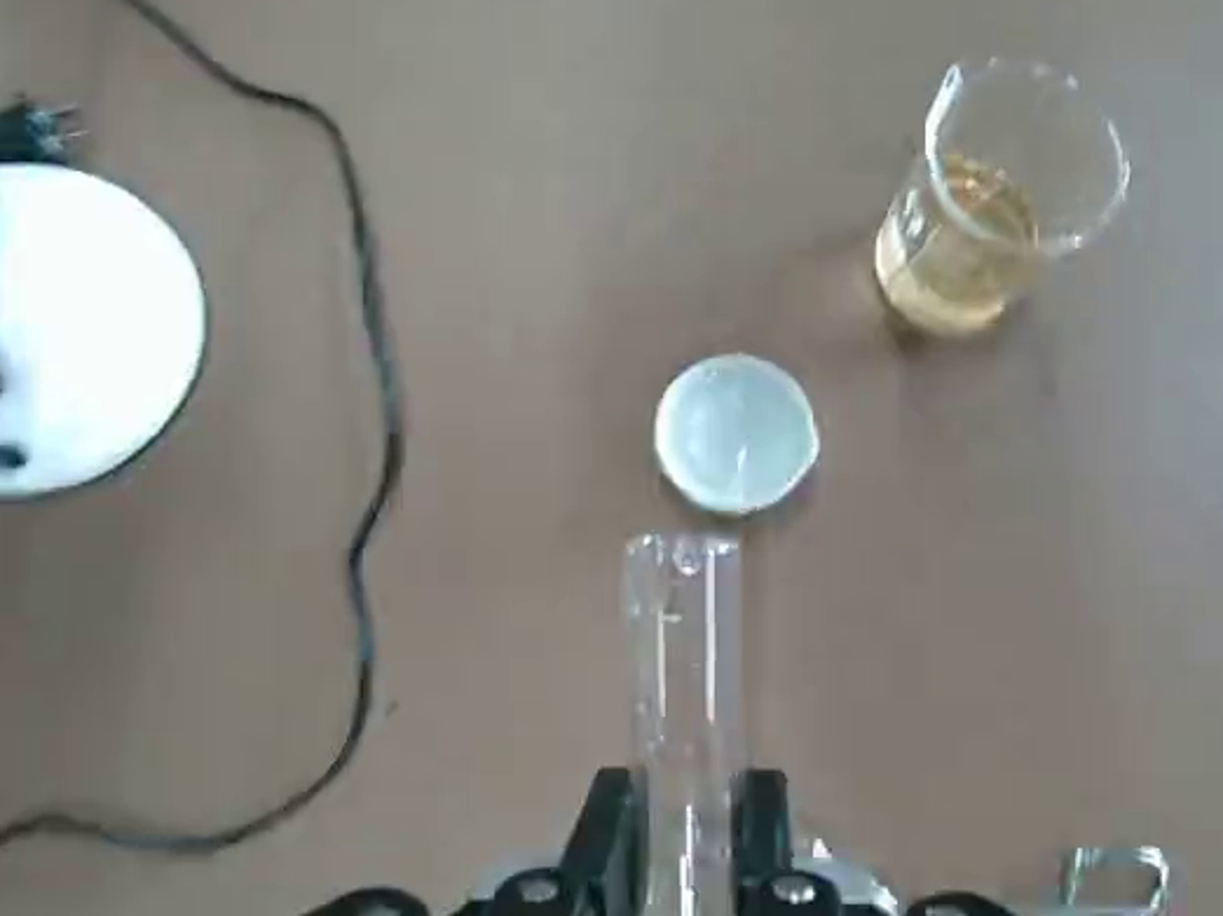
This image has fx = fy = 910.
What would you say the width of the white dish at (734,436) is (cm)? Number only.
6.9

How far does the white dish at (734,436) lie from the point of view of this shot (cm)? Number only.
38.7

